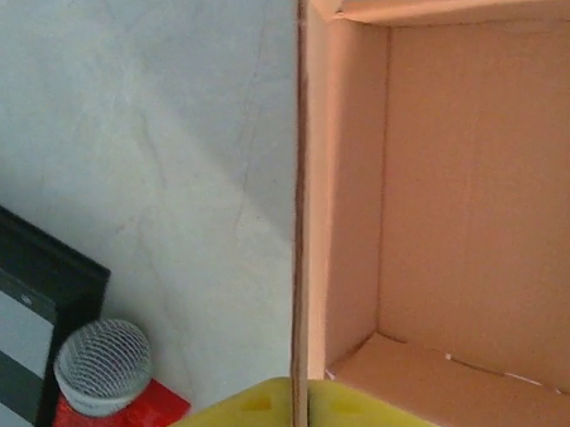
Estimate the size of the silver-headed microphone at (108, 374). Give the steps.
True size ≈ 4.9 cm
Edge pixels: (84, 326), (124, 406)
Apparent size = √((124 − 84)² + (406 − 326)²) = 89 px
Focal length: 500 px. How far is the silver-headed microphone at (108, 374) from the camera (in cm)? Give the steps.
Depth = focal length × true size / apparent size = 500 × 4.9 / 89 = 27.5 cm
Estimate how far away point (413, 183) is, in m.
0.208
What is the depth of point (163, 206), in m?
0.268
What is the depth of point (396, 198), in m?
0.213
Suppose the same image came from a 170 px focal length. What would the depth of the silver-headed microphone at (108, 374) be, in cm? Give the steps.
Depth = focal length × true size / apparent size = 170 × 4.9 / 89 = 9.4 cm
